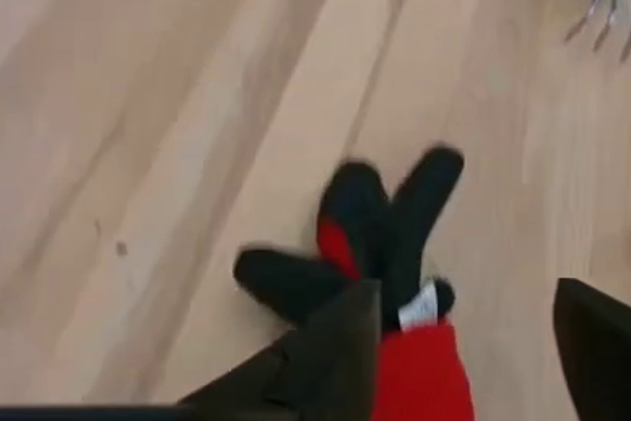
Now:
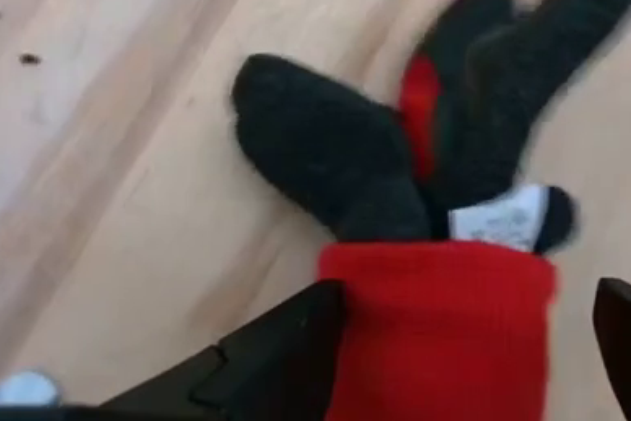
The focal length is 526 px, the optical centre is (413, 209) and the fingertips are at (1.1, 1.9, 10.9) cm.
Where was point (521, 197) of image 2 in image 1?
[425, 291]
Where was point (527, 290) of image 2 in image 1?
[442, 344]
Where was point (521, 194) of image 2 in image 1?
[425, 290]
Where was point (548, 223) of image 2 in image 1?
[439, 302]
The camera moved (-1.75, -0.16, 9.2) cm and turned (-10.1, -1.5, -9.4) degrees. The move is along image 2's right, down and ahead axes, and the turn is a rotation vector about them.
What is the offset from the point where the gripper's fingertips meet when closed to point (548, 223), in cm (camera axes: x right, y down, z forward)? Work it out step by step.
In image 1: (439, 302)
Lens distortion: small
Corrected for the turn = (439, 302) rotated by (10.1, 1.5, 9.4) degrees = (444, 213)
Disparity in x = 444 - 548 = -104 px
Pixels from centre = 444 - 413 = 31 px
Depth = (focal length * move right - pixels from centre * move ahead) / disparity = (526 * (-1.75) - 31 * 9.2) / (-104) = (-920.5 - 285.2) / (-104) = -1205.7 / (-104) = 11.6 cm
Right of the camera = (x - centre x) * depth / focal length = (548 - 413) * 11.6 / 526 = 3.0 cm
Down from the camera = (y - centre y) * depth / focal length = (223 - 209) * 11.6 / 526 = 0.3 cm
Offset = (right, down, depth) - fingertips = (3.0, 0.3, 11.6) - (1.1, 1.9, 10.9) = (1.9, -1.6, 0.7) cm
Would closing now pinch that exact spot? maybe
